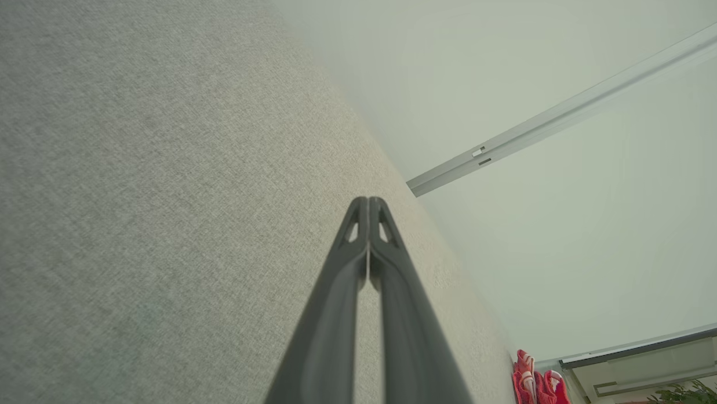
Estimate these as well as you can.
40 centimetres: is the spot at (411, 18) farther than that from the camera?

Yes

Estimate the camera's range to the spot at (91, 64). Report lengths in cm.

15.1 centimetres

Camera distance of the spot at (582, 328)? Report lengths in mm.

1069 millimetres

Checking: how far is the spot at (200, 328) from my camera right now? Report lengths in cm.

15.2 centimetres

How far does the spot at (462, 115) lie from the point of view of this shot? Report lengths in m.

0.720 metres

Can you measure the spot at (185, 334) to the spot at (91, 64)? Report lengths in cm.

16.0 centimetres

